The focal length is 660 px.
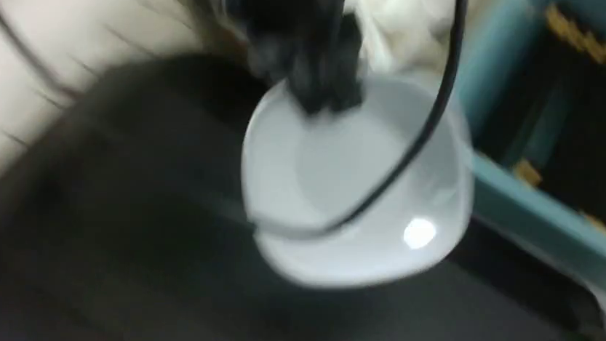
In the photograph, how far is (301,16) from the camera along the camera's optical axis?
0.924 ft

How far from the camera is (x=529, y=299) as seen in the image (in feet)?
1.558

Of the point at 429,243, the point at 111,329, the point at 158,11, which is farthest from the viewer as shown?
the point at 158,11

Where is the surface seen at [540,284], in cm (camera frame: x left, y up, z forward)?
(-17.8, -8.6, 48.0)

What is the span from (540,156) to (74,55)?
0.376m

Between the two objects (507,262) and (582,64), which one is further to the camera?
(582,64)

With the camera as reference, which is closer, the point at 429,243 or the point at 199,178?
the point at 429,243

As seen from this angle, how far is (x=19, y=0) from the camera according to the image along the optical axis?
54.8 centimetres

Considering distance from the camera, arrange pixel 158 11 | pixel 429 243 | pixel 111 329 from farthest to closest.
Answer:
pixel 158 11, pixel 111 329, pixel 429 243

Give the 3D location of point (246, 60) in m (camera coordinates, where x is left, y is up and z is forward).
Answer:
(0.044, 0.086, 0.531)

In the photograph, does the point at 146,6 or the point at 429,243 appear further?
the point at 146,6

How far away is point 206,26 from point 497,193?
273 mm

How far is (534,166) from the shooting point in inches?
20.59

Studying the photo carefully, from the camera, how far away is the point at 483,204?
1.557ft

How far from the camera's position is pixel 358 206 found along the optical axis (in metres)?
0.331

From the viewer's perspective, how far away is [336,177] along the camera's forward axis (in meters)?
0.335

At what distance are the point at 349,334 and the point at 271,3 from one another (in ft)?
0.829

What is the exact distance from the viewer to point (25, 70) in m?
0.520

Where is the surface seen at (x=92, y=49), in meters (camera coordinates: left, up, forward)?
(0.163, 0.093, 0.535)

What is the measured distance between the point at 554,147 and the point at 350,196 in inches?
10.76

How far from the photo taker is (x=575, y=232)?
0.405m

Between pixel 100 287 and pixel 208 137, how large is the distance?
0.136 meters

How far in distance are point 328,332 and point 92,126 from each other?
230 mm
